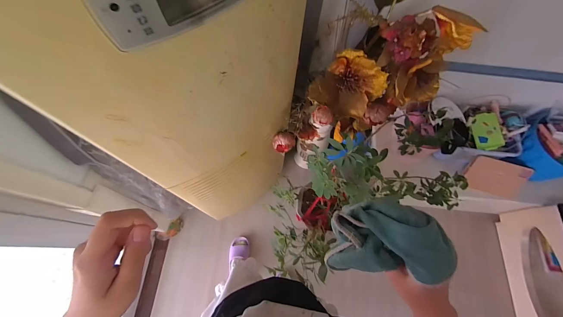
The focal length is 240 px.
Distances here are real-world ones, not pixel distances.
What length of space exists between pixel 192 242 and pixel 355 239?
4.028 ft

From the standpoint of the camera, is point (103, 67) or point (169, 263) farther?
point (169, 263)

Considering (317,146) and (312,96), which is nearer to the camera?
(312,96)

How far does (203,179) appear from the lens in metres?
0.768

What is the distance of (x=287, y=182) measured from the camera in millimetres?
1188

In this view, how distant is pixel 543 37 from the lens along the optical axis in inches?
37.82

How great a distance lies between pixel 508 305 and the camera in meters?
1.214

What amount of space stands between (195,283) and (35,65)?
3.890 ft

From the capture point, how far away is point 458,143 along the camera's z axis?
103.2 cm

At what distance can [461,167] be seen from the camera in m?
1.093

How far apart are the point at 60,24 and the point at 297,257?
3.565ft

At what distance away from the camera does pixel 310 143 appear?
1236mm

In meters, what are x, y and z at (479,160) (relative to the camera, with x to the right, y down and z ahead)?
(1.011, 0.012, 1.225)

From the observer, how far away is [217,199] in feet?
4.027

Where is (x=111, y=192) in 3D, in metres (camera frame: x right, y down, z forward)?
(-0.575, 0.116, 0.810)

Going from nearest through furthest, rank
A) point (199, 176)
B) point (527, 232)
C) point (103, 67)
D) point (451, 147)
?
point (103, 67) < point (199, 176) < point (451, 147) < point (527, 232)

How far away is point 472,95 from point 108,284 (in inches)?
54.43

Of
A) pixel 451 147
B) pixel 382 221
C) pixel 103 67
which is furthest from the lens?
pixel 451 147

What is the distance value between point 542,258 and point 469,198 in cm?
37.4

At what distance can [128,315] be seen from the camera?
1.166 meters

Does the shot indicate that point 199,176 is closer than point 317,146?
Yes

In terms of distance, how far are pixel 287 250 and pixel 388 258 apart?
100.6 centimetres

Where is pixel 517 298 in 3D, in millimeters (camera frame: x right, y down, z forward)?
(1147, 680, 1167)
